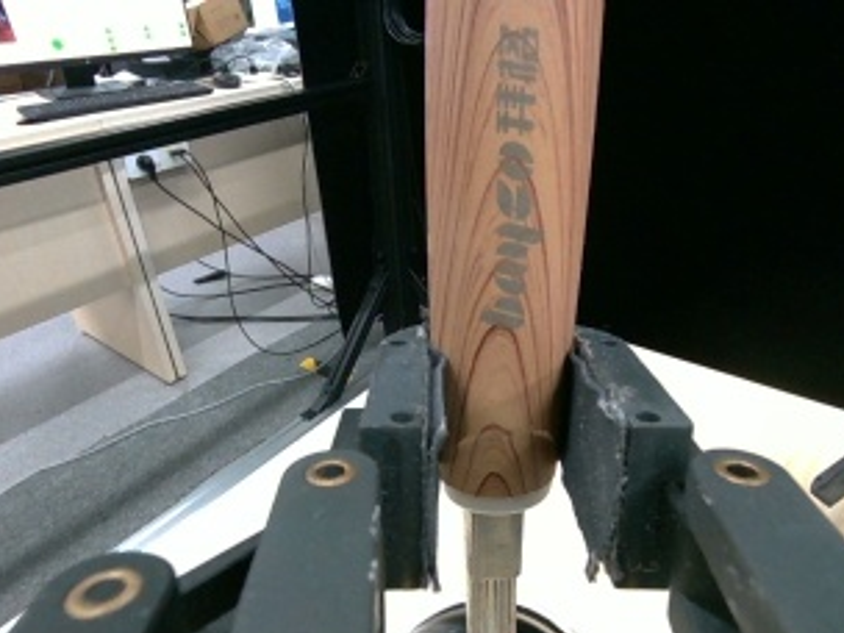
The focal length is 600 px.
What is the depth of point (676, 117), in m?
0.89
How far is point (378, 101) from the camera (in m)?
1.23
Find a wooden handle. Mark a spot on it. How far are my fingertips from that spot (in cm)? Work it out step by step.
Where the fingertips would meet: at (504, 368), depth ≈ 11.2 cm
Wooden handle: at (512, 48), depth ≈ 8.0 cm
Ahead = object depth - fingertip depth = 8.0 - 11.2 = -3.2 cm
Right of the fingertips ≈ -0.2 cm
Down from the fingertips ≈ -4.4 cm
Total distance = √(ahead² + right² + down²) = √((-3.2)² + (-0.2)² + (-4.4)²) = 5.4 cm
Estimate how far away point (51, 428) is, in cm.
134.8
